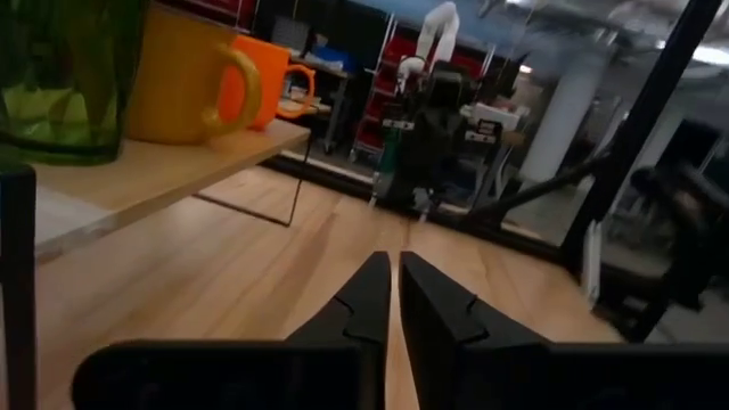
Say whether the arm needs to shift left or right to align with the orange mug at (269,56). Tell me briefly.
I'd say left.

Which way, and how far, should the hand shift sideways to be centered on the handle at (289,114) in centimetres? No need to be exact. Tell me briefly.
Something like 10 cm left.

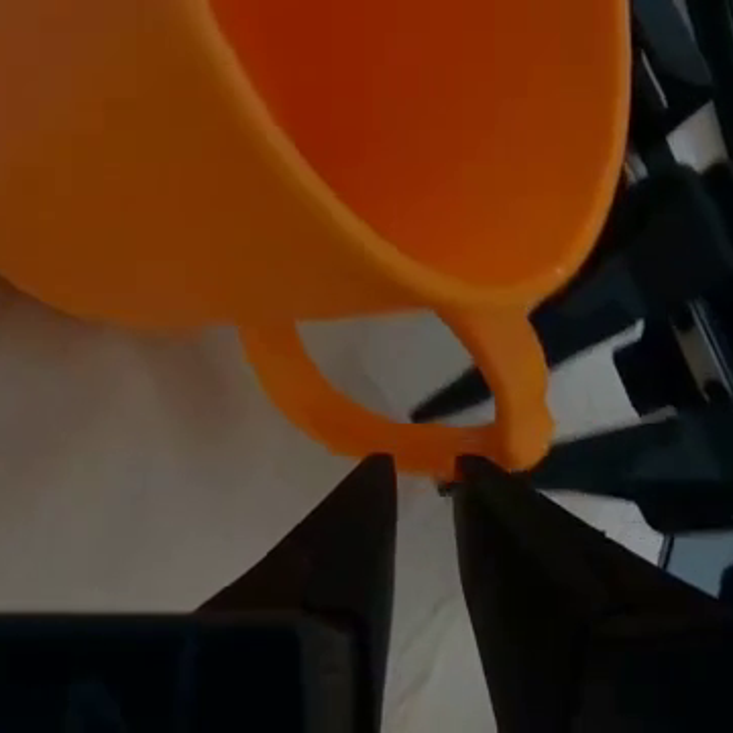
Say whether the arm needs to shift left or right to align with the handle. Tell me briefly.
I'd say left.

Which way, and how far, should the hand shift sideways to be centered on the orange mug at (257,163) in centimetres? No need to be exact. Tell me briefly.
Something like 2 cm left.

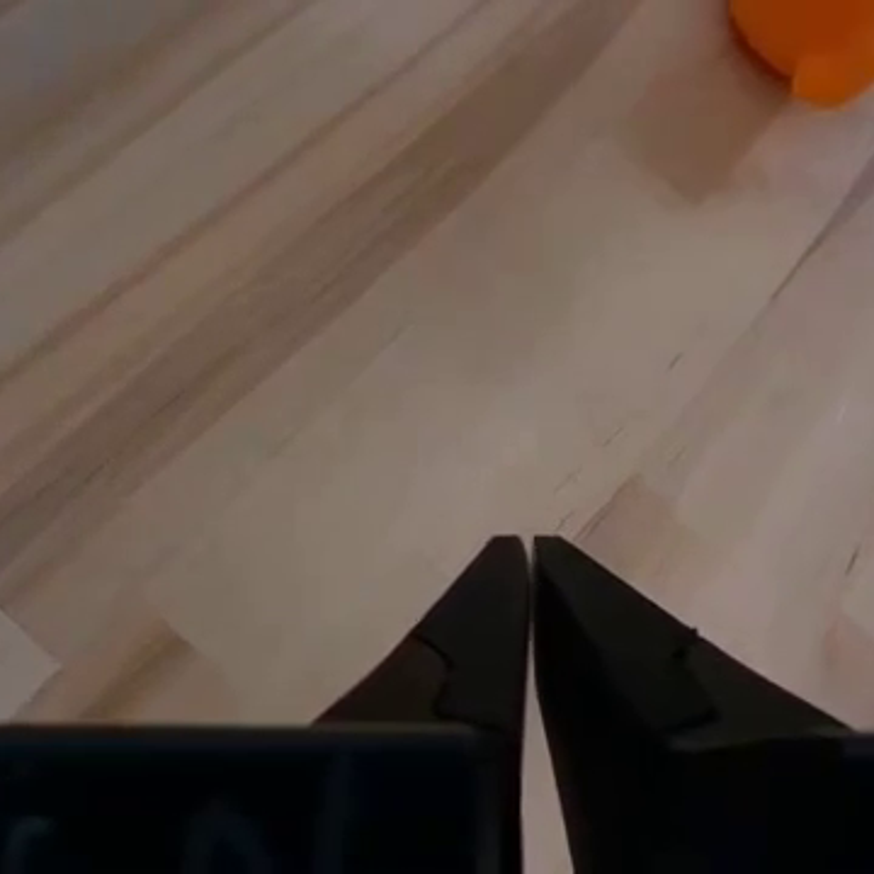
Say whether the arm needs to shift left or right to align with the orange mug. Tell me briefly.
I'd say right.

